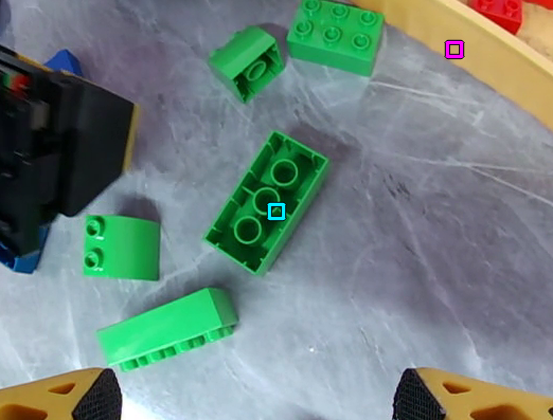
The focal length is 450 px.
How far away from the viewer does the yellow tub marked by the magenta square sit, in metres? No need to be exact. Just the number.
0.21
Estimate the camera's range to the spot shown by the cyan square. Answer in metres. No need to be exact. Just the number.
0.21
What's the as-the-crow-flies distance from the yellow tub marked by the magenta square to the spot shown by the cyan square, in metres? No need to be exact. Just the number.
0.12
